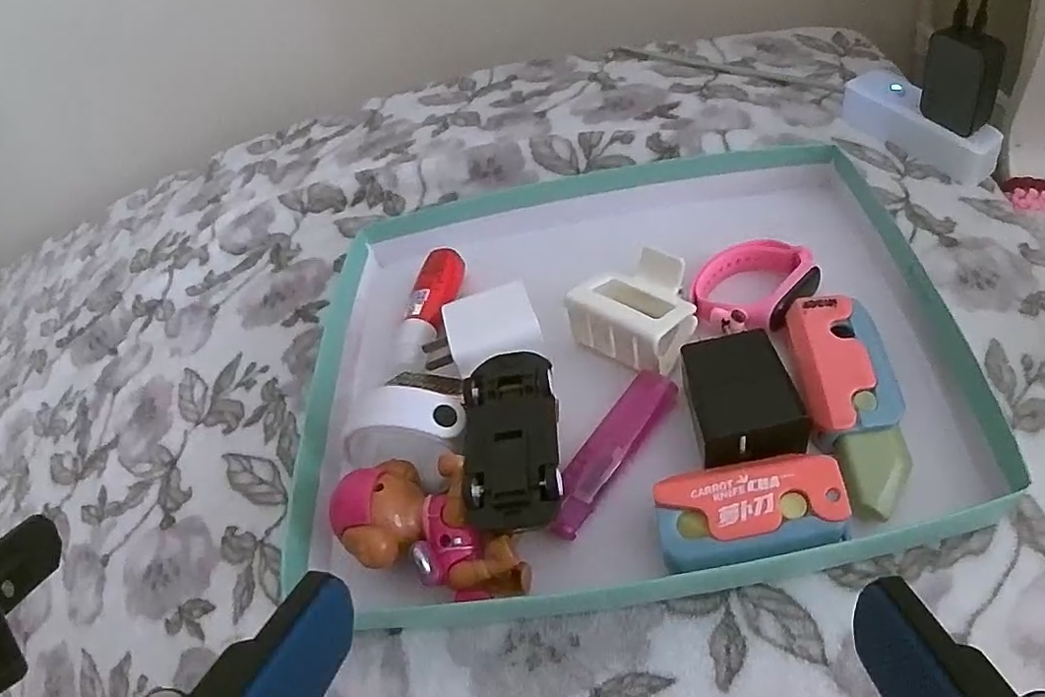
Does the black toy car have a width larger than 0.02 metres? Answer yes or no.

yes

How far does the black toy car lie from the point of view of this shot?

0.202 metres

